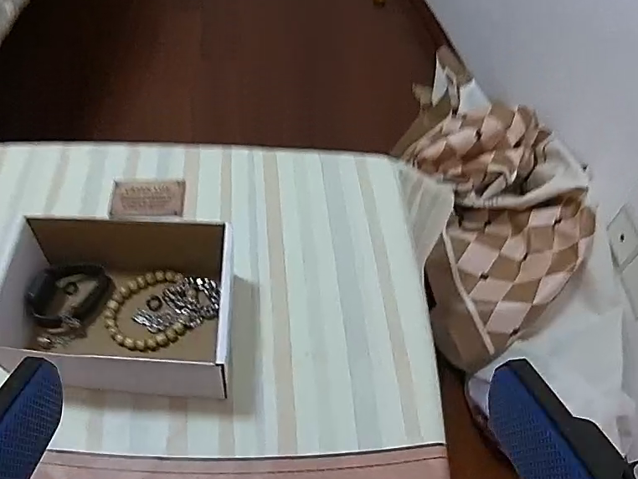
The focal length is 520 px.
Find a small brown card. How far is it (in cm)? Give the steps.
Location: (141, 195)
Endpoints: (111, 198), (184, 198)
Size in the image = 184 - 111 = 73 px
Actual size ≈ 7.5 cm
Distance = focal length · actual size / size in the image = 520 · 7.5 / 73 = 53.4 cm
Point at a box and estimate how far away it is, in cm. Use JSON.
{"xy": [192, 369], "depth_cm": 32.9}
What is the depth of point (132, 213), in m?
0.490
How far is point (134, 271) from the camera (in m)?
0.443
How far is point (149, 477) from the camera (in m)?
0.334
